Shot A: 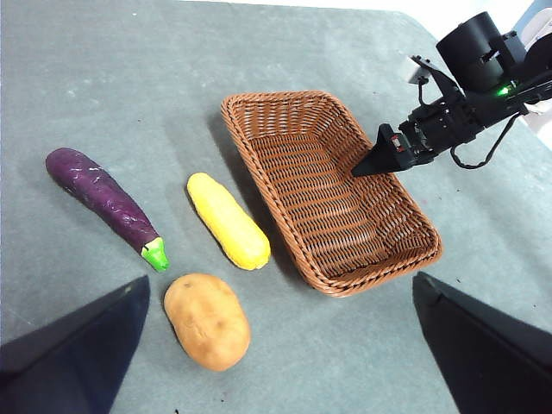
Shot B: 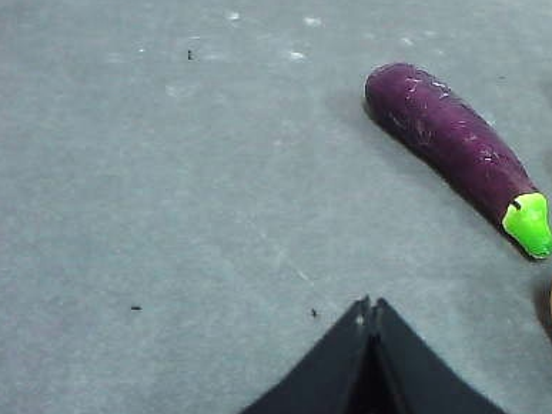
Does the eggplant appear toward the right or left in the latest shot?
right
